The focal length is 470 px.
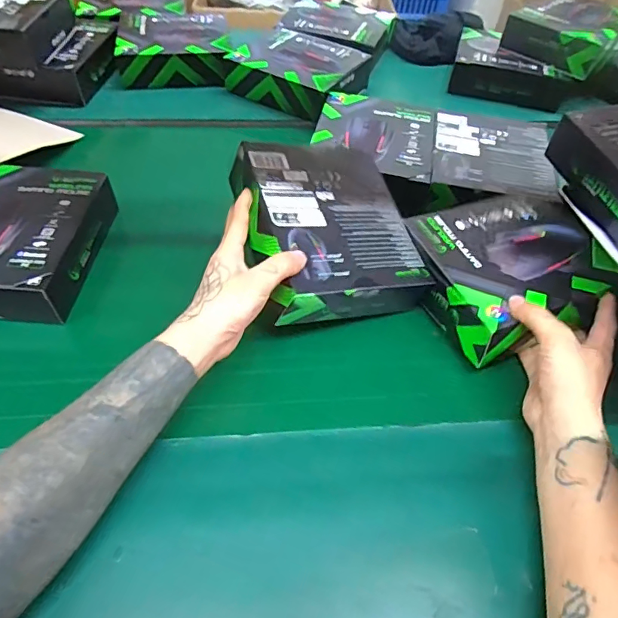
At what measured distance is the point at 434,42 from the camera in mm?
840

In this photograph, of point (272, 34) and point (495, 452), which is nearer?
point (495, 452)

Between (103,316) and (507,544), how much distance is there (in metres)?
0.49

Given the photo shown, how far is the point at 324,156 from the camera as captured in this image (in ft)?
1.65

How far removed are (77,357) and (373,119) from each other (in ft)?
1.61

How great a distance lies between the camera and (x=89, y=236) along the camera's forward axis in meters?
0.51

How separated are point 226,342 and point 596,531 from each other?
0.29m

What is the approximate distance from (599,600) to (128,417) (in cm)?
32.3

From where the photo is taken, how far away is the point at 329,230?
1.484 ft

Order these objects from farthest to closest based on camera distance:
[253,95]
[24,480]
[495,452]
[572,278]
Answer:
1. [253,95]
2. [572,278]
3. [495,452]
4. [24,480]

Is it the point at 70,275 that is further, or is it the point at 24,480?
the point at 70,275

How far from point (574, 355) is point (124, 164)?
0.58m

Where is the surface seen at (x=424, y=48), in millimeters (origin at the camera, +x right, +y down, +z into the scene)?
(206, -468, 846)

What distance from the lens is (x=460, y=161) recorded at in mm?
599

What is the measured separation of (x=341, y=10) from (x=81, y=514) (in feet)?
2.93

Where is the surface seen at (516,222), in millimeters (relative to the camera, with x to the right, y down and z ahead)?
(224, -93, 510)

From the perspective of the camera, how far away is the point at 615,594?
282mm

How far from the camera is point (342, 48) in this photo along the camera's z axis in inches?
29.77

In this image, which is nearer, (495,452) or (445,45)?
(495,452)

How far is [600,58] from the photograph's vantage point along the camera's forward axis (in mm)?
722

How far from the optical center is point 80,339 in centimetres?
56.8

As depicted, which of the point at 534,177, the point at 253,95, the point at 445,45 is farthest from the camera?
the point at 445,45

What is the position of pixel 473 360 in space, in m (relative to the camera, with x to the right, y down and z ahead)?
(0.157, 0.049, 0.450)
